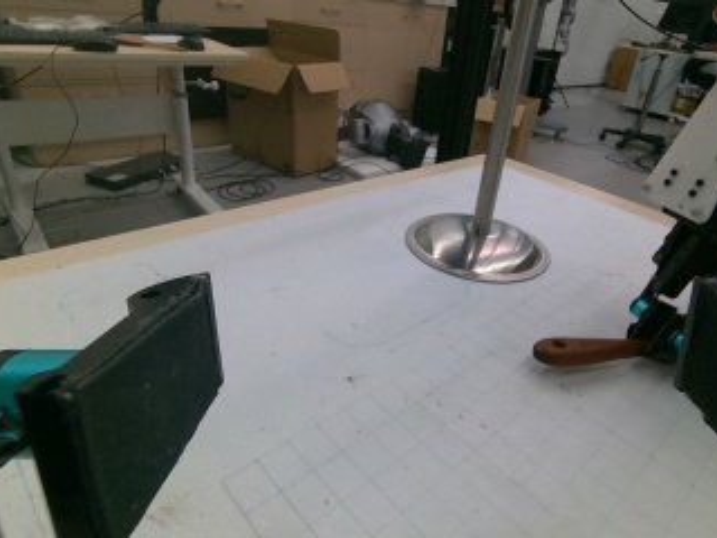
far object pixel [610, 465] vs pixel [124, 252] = pixel [124, 252]
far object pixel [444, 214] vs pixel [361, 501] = pixel [444, 214]
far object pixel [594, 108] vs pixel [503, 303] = pixel [594, 108]
